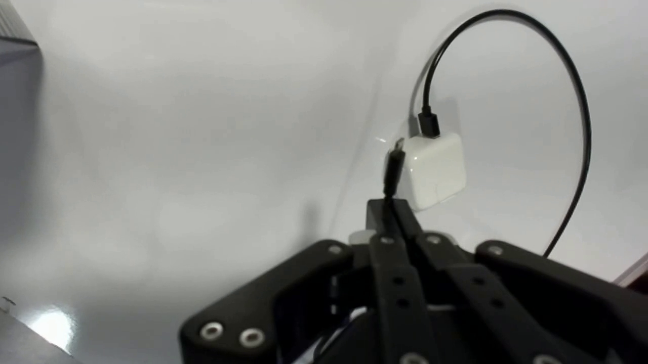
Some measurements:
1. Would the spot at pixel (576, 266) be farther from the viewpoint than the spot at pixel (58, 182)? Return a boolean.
True
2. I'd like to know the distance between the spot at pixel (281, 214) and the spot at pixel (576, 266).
34.2 cm
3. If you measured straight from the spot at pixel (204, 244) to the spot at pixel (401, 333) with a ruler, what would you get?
18.0 cm
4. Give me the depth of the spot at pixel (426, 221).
29.6 cm
